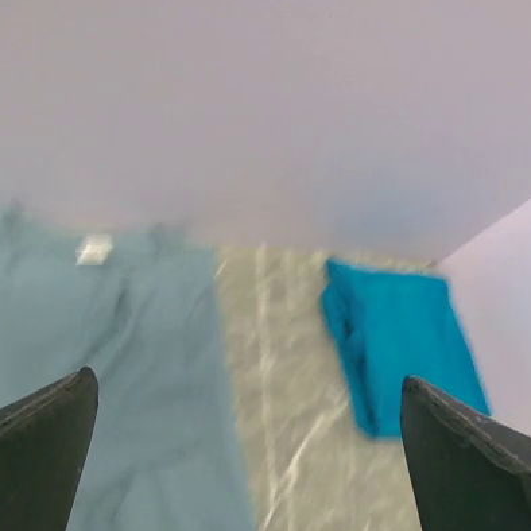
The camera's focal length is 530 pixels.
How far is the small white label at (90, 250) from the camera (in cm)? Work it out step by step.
Physical span ~ 3.3 cm
Edges: (77, 250), (111, 250)
Apparent span = 111 - 77 = 34 px
Depth = focal length * physical span / apparent span = 530 * 3.3 / 34 = 51.4 cm
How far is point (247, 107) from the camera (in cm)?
43.9
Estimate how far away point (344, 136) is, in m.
0.509
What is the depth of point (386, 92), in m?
0.465
